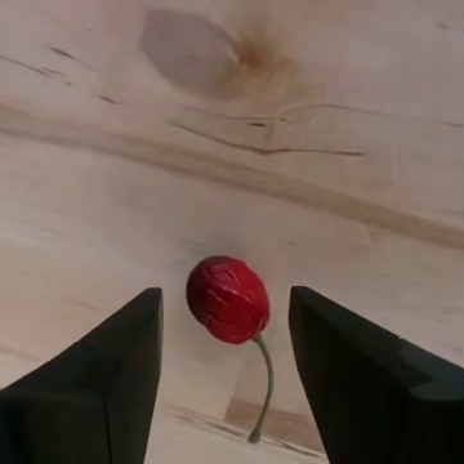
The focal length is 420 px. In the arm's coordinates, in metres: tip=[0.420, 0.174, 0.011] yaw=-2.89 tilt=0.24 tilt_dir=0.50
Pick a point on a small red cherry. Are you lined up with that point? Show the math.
Small red cherry: at (226, 299)
Where the gripper would land: (230, 305)
Offset right in the image ≈ -0.002 m
Offset up in the image ≈ 0.001 m
Image right, in the arm's axes = (cos(yaw), sin(yaw)) = (cos(-2.89), sin(-2.89)) = (-0.969, -0.249)
Image up, in the arm's axes = (-sin(yaw), cos(yaw)) = (0.249, -0.969)
Move = offset right × image right + offset up × image up = -0.002 × (-0.969, -0.249) + 0.001 × (0.249, -0.969) = (0.002, 0.000) m
Goal = tip + move = (0.420, 0.174) + (0.002, 0.000) = (0.422, 0.174) m
Length of the move = √(0.002² + 0.000²) = 0.002 m
Lined up (within 0.02 m)? 0.002 < 0.02, so yes
